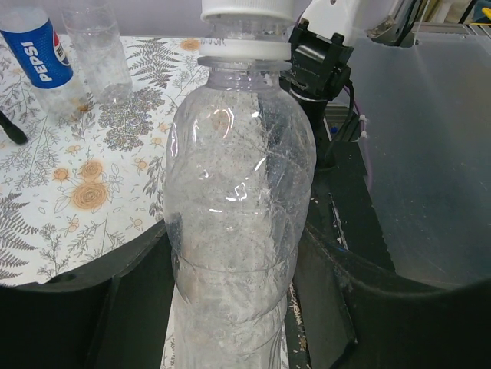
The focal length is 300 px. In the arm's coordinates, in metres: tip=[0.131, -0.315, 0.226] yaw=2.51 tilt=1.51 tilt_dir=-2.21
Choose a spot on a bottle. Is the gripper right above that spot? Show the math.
Bottle: at (241, 154)
Going straight down, the gripper lands at: (236, 223)
Error right in the picture ~ -0.002 m
Error up in the picture ~ -0.010 m (measured in the arm's xy plane; from this camera angle, the point appears above the landing spot)
Picture right, in the arm's axes = (cos(yaw), sin(yaw)) = (cos(2.51), sin(2.51)) = (-0.807, 0.590)
Picture up, in the arm's axes = (-sin(yaw), cos(yaw)) = (-0.590, -0.807)
Move = error right * picture right + error up * picture up = -0.002 * (-0.807, 0.590) + (-0.010) * (-0.590, -0.807) = (0.008, 0.007) m
New position = tip + move = (0.131, -0.315) + (0.008, 0.007) = (0.139, -0.308) m
Length of the move = sqrt(0.008**2 + 0.007**2) = 0.011 m
Lined up (within 0.02 m)? 0.011 < 0.02, so yes
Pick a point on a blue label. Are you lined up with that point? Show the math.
Blue label: at (40, 54)
Going straight down, the gripper lands at: (236, 223)
Error right in the picture ~ -0.238 m
Error up in the picture ~ 0.267 m
Picture right, in the arm's axes = (cos(yaw), sin(yaw)) = (cos(2.51), sin(2.51)) = (-0.807, 0.590)
Picture up, in the arm's axes = (-sin(yaw), cos(yaw)) = (-0.590, -0.807)
Move = error right * picture right + error up * picture up = -0.238 * (-0.807, 0.590) + 0.267 * (-0.590, -0.807) = (0.035, -0.356) m
New position = tip + move = (0.131, -0.315) + (0.035, -0.356) = (0.166, -0.671) m
Length of the move = sqrt(0.035**2 + (-0.356)**2) = 0.358 m
Lined up (within 0.02 m)? 0.358 >= 0.02, so no
